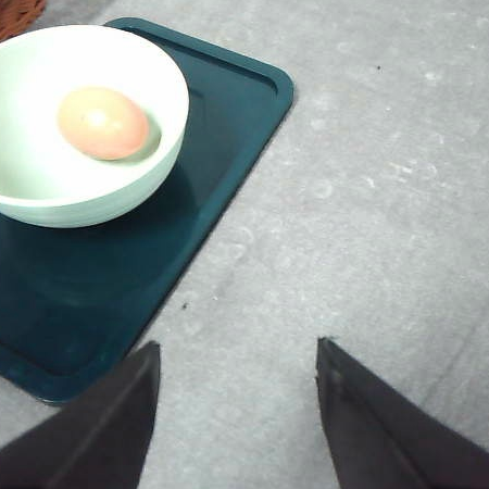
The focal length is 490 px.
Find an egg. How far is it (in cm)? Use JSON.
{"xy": [102, 124], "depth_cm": 27.6}
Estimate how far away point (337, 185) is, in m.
0.317
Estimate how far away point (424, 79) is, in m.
0.369
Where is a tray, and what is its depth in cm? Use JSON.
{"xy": [47, 304], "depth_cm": 26.7}
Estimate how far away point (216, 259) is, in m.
0.288
